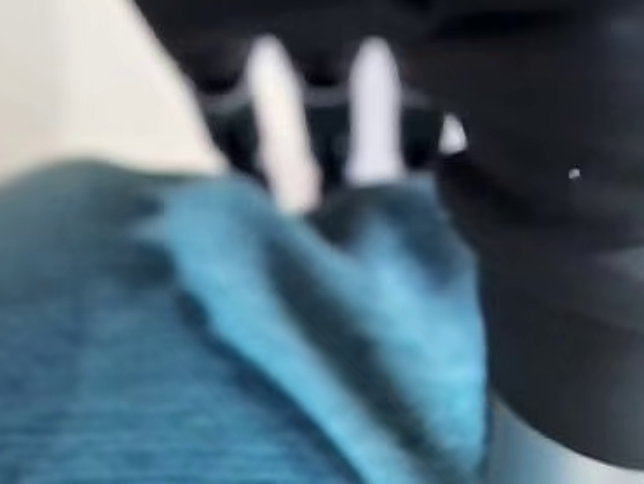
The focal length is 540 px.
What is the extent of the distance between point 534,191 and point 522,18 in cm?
2.0

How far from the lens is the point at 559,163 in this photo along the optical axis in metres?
0.06

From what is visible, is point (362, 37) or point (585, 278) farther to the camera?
point (362, 37)

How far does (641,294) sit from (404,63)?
1.76 inches

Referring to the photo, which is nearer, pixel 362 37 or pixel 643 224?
pixel 643 224

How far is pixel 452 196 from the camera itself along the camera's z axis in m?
0.08

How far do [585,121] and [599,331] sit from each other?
28 mm

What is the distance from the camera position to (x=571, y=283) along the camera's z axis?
0.07 meters

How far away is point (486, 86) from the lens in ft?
0.21

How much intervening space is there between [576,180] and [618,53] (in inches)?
0.56

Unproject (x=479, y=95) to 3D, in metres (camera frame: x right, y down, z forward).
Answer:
(0.019, -0.018, 0.067)

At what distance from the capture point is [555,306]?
0.227ft

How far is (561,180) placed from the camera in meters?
0.06

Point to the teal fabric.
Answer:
(91,456)

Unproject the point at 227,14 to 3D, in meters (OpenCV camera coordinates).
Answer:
(-0.015, -0.037, 0.097)

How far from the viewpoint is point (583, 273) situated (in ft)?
0.21

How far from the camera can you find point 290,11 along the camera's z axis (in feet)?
0.30
